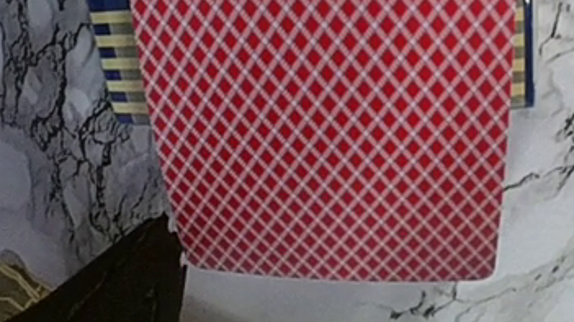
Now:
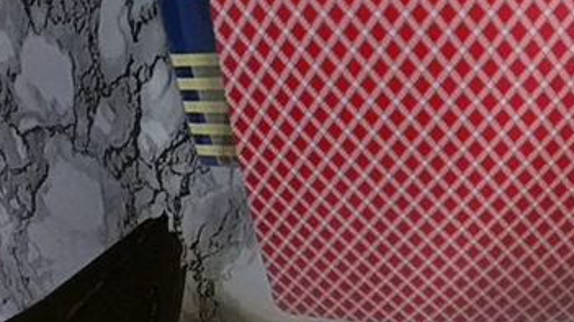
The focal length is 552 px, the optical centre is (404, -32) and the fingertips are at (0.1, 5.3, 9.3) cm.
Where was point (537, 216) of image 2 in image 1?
[439, 173]
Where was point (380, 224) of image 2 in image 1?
[291, 181]
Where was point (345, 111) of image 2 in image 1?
[256, 67]
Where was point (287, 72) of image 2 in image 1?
[203, 29]
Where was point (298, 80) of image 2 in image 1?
[213, 37]
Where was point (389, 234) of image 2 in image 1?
[300, 191]
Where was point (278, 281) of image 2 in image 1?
[199, 244]
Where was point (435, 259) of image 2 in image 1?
[344, 216]
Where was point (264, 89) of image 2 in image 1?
[182, 46]
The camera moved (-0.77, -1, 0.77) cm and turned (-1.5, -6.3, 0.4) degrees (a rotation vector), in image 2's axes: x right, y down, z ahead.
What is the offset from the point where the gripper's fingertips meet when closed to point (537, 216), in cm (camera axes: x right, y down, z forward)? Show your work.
Match in image 1: (439, 173)
Lens distortion: too large to triangulate
Depth by eye ≈ 8.2 cm
Right of the camera ≈ 2.2 cm
Down from the camera ≈ 4.0 cm
From the fingertips = (right, down, depth) − fingertips = (2.2, 4.0, 8.2) − (0.1, 5.3, 9.3) = (2.1, -1.3, -1.1) cm
Between the fingers? maybe
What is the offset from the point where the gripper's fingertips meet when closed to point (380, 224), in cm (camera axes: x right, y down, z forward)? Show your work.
Match in image 1: (291, 181)
Lens distortion: too large to triangulate
Depth by eye ≈ 8.6 cm
Right of the camera ≈ -0.4 cm
Down from the camera ≈ 4.3 cm
From the fingertips = (right, down, depth) − fingertips = (-0.4, 4.3, 8.6) − (0.1, 5.3, 9.3) = (-0.5, -1.0, -0.7) cm
Between the fingers? maybe
